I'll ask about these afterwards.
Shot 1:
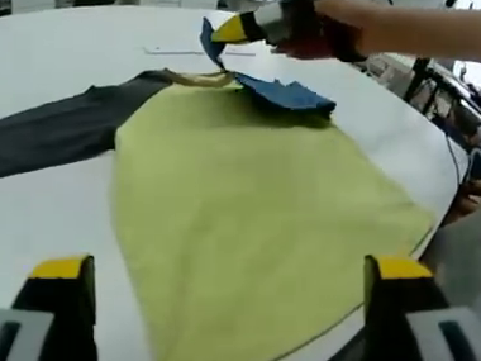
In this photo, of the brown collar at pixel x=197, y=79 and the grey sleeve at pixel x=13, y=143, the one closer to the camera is the grey sleeve.
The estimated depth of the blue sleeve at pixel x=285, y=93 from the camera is 48.0 centimetres.
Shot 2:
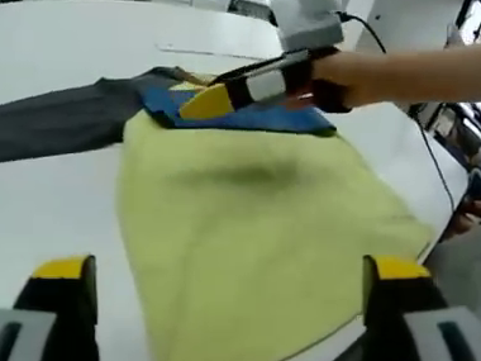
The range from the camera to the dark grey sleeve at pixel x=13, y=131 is 21.3 centimetres.
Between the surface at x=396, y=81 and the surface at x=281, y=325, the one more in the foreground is the surface at x=281, y=325.
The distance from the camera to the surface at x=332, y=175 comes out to 34.5 centimetres.
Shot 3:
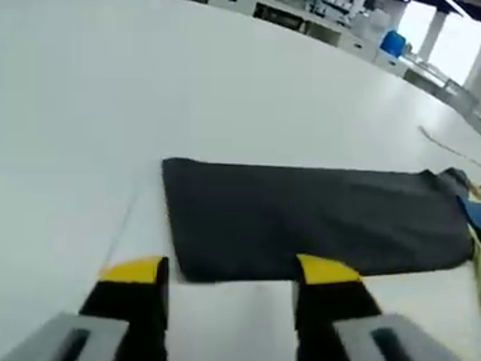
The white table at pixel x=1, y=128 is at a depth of 14.5 centimetres.
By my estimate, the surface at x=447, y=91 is 215.0 centimetres from the camera.
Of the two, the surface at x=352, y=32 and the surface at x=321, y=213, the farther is the surface at x=352, y=32.
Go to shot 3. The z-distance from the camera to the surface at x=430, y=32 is 444.0 centimetres.
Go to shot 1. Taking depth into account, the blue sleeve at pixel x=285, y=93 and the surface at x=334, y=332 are 41.3 centimetres apart.
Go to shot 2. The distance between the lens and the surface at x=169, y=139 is 28.8 centimetres.
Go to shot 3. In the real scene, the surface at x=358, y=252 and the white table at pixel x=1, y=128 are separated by 28.6 centimetres, point to point.
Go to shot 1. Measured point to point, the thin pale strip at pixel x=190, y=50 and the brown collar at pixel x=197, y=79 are 17.9 centimetres apart.
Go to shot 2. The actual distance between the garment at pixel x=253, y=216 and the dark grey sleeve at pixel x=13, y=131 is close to 28.0 centimetres.
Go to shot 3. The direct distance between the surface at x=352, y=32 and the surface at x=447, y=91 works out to 127.2 centimetres.
